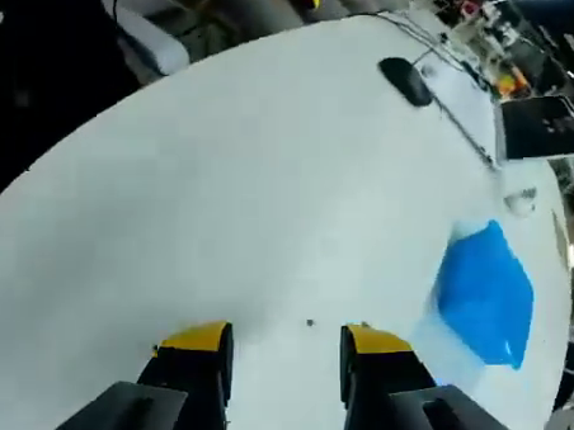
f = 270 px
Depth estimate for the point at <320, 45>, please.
Approx. 0.315 m.

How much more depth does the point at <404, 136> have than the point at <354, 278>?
Approx. 0.096 m.

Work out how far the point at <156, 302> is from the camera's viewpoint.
Approx. 0.151 m.

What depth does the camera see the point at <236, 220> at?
Approx. 0.190 m.

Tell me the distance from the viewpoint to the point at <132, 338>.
Approx. 0.137 m.

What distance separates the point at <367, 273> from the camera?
Approx. 0.216 m.

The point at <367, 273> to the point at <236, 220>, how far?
Approx. 0.116 m.

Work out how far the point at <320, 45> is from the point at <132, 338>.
Approx. 0.388 m.

